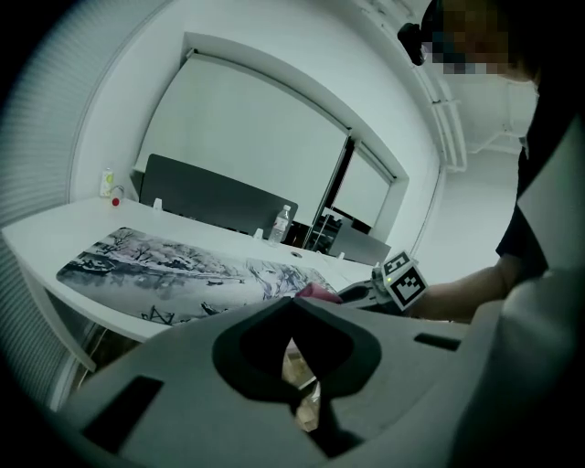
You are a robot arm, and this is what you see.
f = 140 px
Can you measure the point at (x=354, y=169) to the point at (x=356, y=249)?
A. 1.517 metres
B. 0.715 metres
B
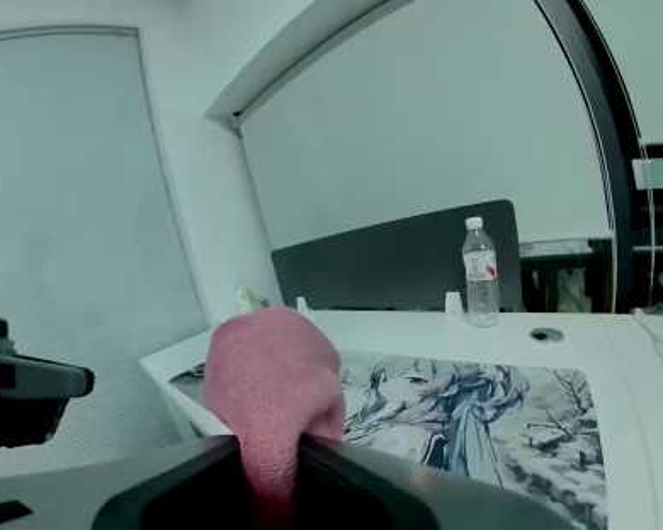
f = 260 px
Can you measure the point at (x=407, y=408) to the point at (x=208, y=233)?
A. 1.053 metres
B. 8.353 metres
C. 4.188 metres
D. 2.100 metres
A
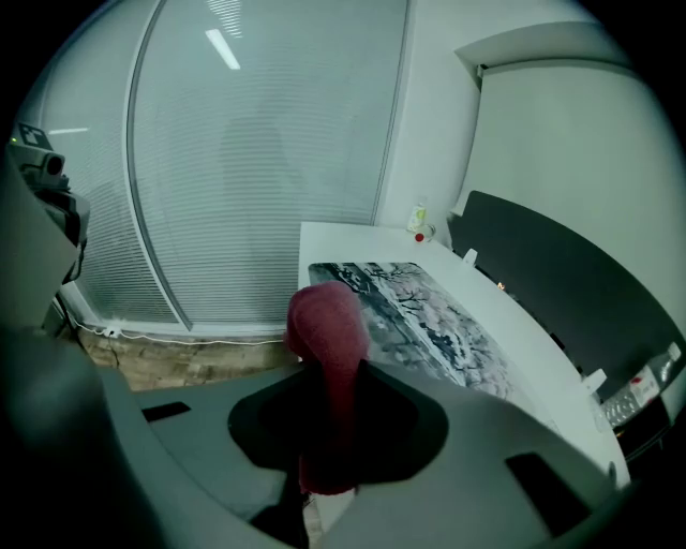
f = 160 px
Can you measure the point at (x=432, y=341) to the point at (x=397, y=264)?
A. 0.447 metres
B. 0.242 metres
B
